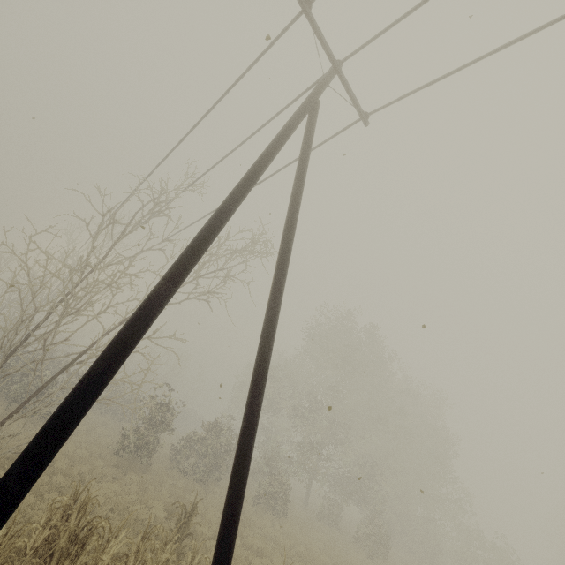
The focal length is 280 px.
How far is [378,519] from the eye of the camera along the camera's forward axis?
68.1 feet

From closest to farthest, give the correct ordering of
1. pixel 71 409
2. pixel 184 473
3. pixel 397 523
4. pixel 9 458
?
pixel 71 409
pixel 9 458
pixel 184 473
pixel 397 523

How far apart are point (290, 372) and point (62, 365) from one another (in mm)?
19623

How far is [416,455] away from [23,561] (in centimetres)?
3068

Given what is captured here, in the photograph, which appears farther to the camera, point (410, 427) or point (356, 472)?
point (410, 427)

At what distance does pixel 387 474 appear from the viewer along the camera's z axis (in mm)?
24922

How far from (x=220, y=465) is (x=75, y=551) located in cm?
1382

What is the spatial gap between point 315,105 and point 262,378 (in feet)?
18.3

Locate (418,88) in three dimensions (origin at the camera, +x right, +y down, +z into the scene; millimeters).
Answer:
(3012, -4279, 6238)

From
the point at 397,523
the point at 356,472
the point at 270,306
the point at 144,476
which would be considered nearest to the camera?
the point at 270,306

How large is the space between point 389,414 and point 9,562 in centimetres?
2909

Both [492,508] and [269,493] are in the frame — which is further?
[492,508]

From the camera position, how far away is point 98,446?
48.1 ft

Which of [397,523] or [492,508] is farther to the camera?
[492,508]

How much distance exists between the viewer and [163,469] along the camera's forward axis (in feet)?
54.4

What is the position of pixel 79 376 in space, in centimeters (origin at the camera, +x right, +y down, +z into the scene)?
(-1451, 673, 2023)

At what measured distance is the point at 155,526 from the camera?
22.6ft

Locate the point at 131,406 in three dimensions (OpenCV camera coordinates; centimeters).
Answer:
(-1320, 1087, 2477)

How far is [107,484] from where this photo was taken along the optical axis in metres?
10.7

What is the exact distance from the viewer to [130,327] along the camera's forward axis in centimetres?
322

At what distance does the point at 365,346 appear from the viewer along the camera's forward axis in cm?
2683

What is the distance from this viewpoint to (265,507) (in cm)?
1811

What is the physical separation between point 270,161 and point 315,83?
4.06 m
